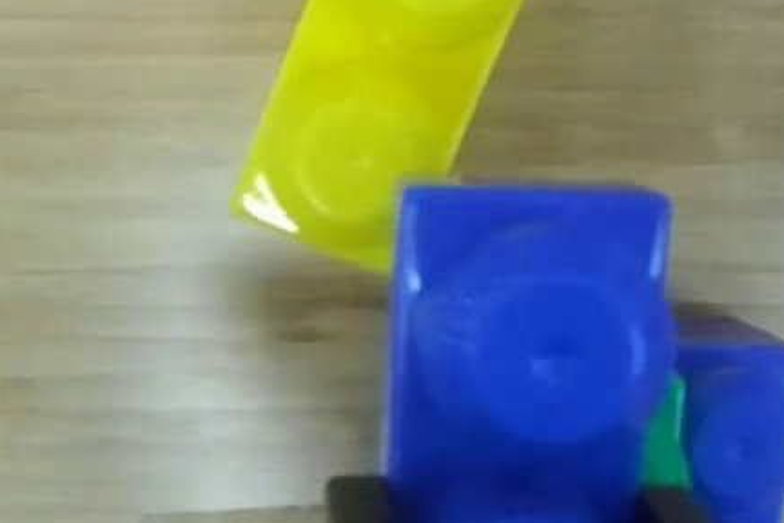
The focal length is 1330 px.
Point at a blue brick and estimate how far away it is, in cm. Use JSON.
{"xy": [532, 324], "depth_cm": 14.2}
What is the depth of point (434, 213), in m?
0.159
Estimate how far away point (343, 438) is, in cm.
30.5
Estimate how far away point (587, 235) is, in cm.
15.1
